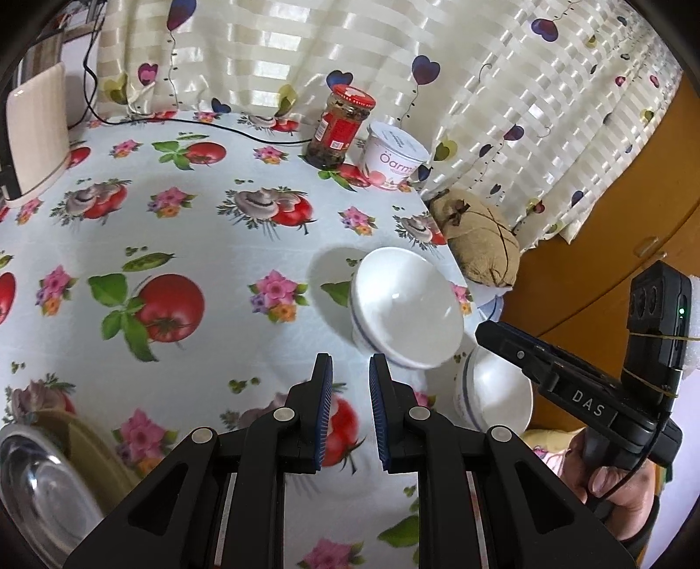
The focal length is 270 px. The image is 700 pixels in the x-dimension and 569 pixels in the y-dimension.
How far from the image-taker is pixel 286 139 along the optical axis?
41.2 cm

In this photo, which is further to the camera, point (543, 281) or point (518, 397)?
point (543, 281)

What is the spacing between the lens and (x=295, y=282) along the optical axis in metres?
0.27

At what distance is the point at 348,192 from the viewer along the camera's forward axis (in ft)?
1.28

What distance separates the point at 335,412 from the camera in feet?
0.71

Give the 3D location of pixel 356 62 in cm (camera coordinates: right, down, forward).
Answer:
(1.4, -39.4, 33.3)

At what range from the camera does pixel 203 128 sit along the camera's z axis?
1.128 ft

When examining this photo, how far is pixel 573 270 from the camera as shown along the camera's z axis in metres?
0.68

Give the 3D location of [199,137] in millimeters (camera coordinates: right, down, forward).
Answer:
(-237, -250, 329)

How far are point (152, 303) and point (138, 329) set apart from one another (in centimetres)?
2.8

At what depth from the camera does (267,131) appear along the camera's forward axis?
0.41 metres

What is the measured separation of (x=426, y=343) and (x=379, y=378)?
0.14 meters

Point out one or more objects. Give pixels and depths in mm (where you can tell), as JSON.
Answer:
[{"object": "steel bowl", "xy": [40, 490]}, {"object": "table", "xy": [184, 245], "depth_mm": 233}, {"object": "olive plate", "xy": [94, 451]}]

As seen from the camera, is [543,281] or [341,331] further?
[543,281]

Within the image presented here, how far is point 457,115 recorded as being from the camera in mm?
401

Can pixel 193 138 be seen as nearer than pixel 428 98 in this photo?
Yes

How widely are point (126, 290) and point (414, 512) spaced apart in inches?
13.27

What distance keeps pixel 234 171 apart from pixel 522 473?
0.40 meters
